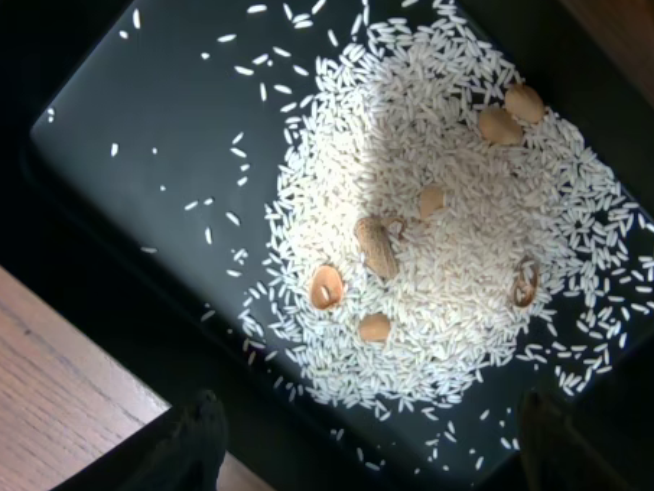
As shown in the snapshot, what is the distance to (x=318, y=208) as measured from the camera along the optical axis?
7.57 inches

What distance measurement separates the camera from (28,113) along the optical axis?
0.631ft

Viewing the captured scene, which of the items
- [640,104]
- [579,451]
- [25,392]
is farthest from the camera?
[25,392]

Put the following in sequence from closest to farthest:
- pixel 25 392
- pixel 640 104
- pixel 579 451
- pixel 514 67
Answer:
pixel 579 451
pixel 640 104
pixel 514 67
pixel 25 392

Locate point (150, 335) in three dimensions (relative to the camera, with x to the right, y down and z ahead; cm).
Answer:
(-6.8, 3.5, 18.8)

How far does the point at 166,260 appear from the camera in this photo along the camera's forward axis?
0.668 feet

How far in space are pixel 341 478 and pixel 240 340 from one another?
0.246ft

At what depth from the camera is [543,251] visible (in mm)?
189

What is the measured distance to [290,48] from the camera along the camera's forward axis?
7.19 inches

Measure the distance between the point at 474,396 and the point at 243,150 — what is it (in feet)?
0.478

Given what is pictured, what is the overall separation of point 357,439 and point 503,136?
0.148 meters

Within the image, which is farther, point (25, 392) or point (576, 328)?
point (25, 392)

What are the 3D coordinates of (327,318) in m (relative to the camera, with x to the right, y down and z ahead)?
(0.000, 0.031, 0.201)

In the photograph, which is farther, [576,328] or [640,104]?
[576,328]

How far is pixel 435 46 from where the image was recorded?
0.584 feet

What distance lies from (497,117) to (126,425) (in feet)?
0.698

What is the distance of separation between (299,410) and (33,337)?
122 millimetres

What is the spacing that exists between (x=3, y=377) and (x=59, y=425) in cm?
3.3

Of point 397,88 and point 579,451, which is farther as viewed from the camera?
point 397,88

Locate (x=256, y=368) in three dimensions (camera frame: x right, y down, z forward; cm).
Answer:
(-3.1, 5.5, 21.0)

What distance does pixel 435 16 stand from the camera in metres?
0.176

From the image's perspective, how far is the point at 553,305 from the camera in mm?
194

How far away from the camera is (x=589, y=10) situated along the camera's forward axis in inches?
6.85
